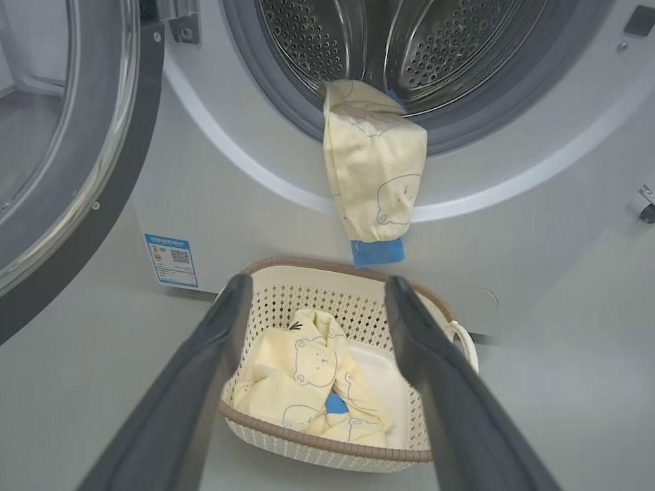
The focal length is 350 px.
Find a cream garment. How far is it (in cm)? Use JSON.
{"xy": [376, 144], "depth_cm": 36.8}
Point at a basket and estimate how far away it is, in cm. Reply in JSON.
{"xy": [332, 288], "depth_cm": 50.0}
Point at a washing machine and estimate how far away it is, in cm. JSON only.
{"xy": [557, 100], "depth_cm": 33.3}
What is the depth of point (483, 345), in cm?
57.8
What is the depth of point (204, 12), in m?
0.312
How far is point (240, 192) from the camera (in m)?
0.421
